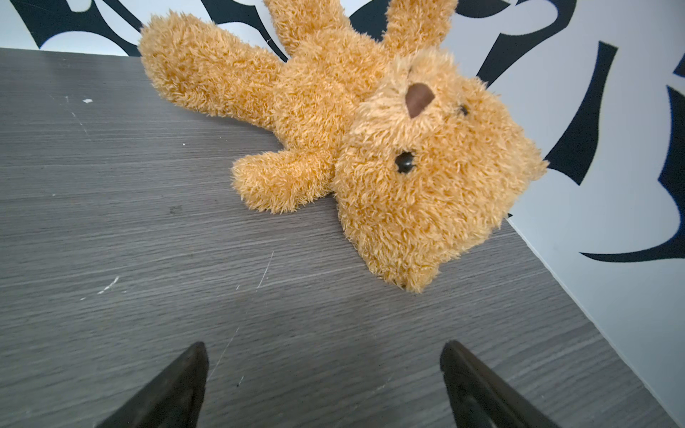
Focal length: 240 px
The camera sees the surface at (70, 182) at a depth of 0.19 m.
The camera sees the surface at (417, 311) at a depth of 0.17 m.
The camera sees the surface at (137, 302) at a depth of 0.14 m.
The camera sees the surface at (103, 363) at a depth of 0.12 m.
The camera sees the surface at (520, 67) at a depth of 0.28 m.
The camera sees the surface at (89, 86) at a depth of 0.27 m.
